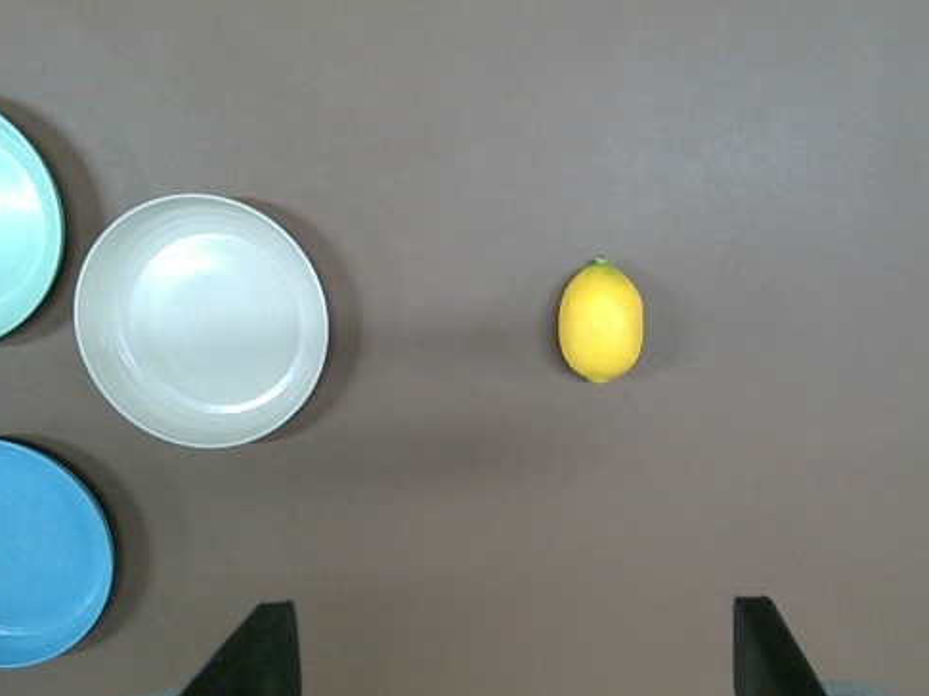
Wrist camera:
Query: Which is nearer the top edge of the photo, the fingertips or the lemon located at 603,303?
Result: The lemon located at 603,303.
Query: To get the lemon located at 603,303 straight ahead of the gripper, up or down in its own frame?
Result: Up.
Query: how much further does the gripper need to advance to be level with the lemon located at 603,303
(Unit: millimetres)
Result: 370 mm.
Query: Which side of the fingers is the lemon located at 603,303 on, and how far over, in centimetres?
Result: Right by 4.0 cm.
